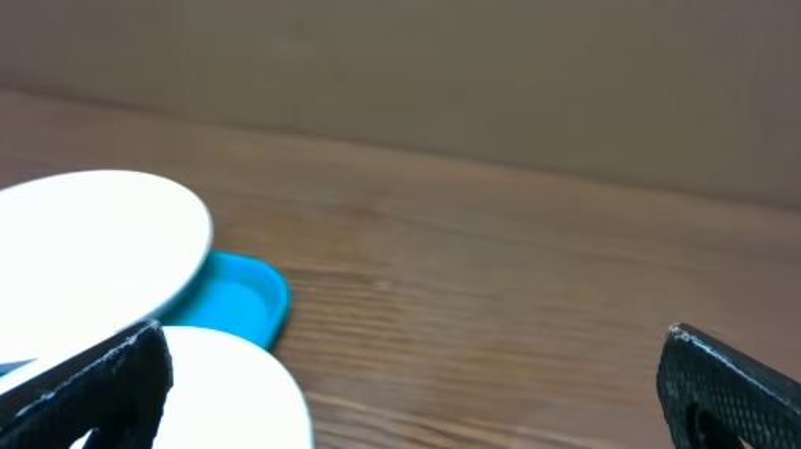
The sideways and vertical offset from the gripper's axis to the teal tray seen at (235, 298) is 4.9 inches left and 6.5 inches down.
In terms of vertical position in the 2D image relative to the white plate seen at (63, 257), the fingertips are further down.
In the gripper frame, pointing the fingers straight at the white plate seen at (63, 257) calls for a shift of 10.0 inches left and 5.7 inches down.
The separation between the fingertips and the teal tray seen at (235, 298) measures 11.8 inches.
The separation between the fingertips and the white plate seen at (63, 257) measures 14.7 inches.
